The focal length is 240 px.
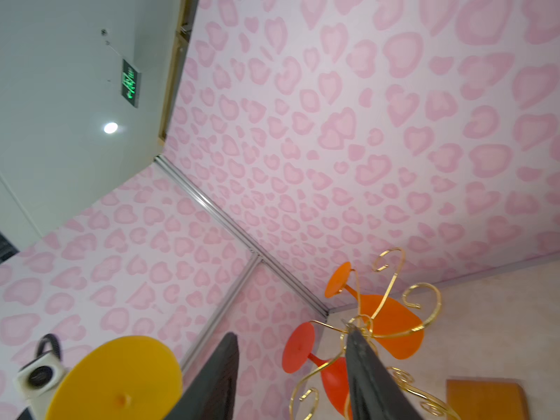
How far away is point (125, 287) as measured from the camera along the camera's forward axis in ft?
2.515

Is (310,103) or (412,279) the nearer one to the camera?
(310,103)

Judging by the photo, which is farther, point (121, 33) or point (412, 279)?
point (121, 33)

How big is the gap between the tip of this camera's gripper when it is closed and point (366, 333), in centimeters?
26.2

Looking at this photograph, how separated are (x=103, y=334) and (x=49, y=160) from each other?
6.648 ft

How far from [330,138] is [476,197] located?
1.159 feet

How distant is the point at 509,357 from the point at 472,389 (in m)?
0.092

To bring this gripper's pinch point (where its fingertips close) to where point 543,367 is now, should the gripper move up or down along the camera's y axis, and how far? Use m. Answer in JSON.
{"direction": "down", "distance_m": 0.199}

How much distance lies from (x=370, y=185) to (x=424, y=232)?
18.8 centimetres

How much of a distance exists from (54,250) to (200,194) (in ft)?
1.523

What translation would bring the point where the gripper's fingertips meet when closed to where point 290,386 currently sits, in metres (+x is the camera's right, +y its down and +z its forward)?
(0.038, 0.570, 0.786)

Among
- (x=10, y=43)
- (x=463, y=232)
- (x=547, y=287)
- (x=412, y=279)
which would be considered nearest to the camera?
(x=547, y=287)

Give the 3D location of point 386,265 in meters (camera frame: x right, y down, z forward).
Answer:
(0.343, 0.165, 0.738)

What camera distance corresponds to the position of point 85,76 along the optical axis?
178.5 cm

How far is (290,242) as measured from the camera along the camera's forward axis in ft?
3.021

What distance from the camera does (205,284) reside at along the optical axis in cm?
88.7

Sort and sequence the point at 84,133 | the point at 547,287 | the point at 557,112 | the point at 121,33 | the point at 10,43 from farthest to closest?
the point at 84,133
the point at 121,33
the point at 10,43
the point at 547,287
the point at 557,112

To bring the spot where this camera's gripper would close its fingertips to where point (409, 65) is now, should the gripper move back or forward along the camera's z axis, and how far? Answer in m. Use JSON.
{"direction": "forward", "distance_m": 0.348}

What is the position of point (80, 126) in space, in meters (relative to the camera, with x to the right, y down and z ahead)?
(-1.647, -0.649, 2.022)

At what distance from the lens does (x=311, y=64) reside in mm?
531

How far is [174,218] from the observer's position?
926mm

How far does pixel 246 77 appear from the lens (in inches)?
24.66

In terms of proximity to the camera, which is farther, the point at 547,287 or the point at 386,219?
the point at 386,219

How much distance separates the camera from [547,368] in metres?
0.374

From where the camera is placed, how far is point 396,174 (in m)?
0.571

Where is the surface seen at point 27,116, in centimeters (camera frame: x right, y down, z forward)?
(-169.5, -59.1, 165.5)

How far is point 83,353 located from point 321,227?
758mm
